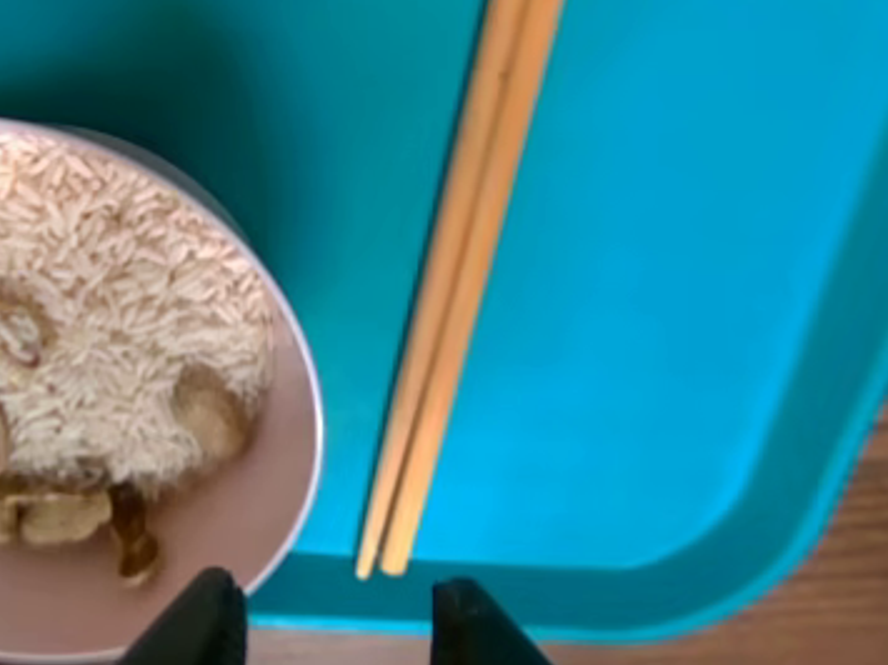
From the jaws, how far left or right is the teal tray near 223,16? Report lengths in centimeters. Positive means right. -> -2.3
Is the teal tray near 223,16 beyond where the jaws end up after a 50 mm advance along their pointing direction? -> Yes
